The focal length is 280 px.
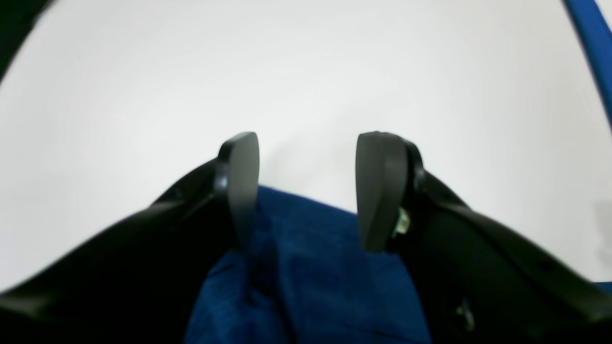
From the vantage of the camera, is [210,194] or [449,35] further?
[449,35]

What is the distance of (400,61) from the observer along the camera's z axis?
0.889 feet

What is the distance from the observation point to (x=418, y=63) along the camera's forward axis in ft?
0.903

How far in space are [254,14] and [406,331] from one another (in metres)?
0.281

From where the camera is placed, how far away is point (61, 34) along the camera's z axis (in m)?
0.202

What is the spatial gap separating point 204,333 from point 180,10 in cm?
23.8

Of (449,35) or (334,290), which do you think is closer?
(334,290)

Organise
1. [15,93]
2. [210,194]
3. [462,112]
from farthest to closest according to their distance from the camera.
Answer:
[462,112], [15,93], [210,194]

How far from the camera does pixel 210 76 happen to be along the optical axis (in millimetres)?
219

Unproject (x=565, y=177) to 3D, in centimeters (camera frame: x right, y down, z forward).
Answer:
(27.6, 0.5, 28.1)

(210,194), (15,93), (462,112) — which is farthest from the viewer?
(462,112)

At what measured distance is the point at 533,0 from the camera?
35.6 cm

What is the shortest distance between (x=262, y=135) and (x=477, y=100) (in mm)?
226

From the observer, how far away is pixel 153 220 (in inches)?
2.72

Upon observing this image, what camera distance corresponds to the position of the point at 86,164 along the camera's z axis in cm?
18.5

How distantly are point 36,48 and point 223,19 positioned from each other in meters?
0.130

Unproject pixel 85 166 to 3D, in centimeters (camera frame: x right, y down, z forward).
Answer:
(-14.1, -0.3, 18.4)

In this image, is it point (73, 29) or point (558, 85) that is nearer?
point (73, 29)

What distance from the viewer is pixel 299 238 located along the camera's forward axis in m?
0.199

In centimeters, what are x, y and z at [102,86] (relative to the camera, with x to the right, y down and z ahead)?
(-14.2, -6.0, 20.0)

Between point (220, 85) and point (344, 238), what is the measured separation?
15.0 centimetres

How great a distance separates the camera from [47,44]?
198 millimetres
